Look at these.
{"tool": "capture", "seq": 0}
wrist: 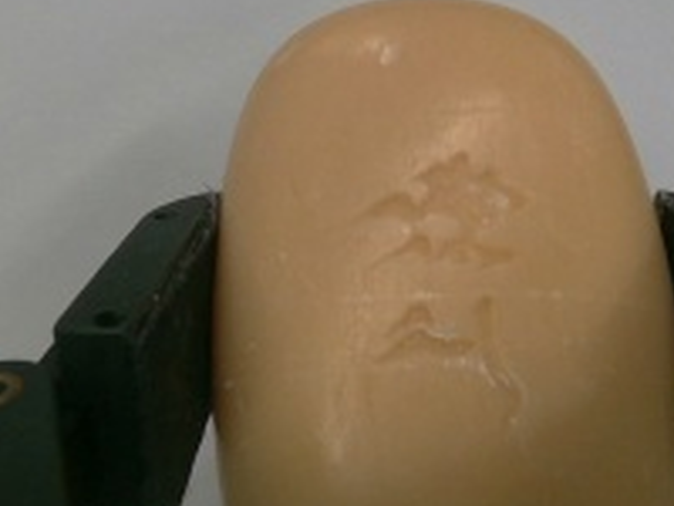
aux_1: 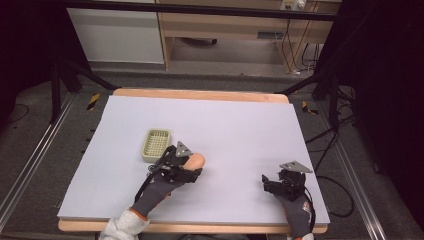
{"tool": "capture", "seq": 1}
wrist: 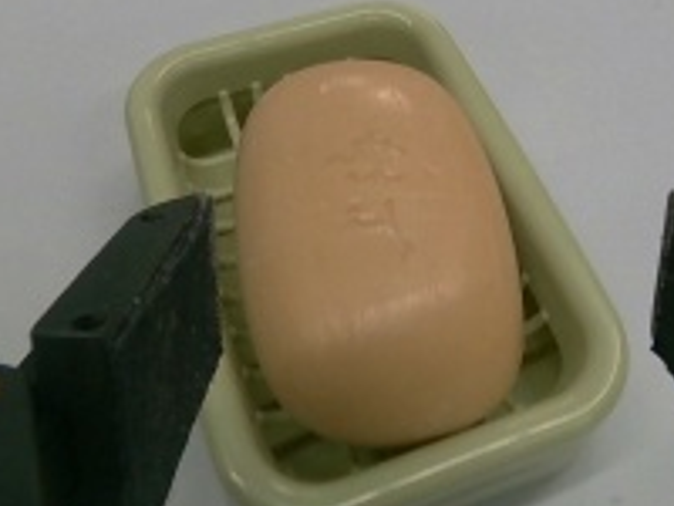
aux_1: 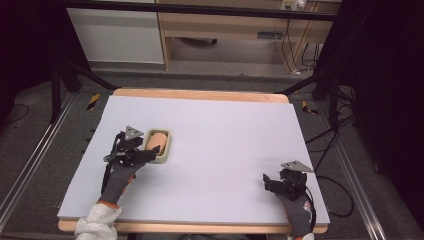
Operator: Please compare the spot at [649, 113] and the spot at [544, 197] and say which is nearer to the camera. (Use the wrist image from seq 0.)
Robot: the spot at [544, 197]
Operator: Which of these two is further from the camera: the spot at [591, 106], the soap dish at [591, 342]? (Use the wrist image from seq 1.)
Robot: the spot at [591, 106]
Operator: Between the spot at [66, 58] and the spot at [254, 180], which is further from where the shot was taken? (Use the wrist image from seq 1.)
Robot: the spot at [66, 58]
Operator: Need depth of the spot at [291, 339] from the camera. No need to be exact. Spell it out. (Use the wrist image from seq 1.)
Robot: one hundred thirty-six millimetres
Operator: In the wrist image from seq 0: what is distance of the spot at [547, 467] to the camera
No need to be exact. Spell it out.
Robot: seventy-two millimetres
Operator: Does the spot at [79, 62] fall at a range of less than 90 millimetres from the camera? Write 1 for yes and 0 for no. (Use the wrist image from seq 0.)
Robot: 0
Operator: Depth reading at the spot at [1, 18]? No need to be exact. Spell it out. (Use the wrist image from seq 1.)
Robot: two hundred thirty-four millimetres
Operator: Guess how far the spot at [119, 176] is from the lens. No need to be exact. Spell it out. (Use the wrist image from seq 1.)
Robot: two hundred four millimetres
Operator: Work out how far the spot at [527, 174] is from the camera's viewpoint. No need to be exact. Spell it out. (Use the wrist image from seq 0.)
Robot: eighty-one millimetres
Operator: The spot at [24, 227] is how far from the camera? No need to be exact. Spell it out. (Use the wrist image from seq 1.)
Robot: one hundred ninety-six millimetres
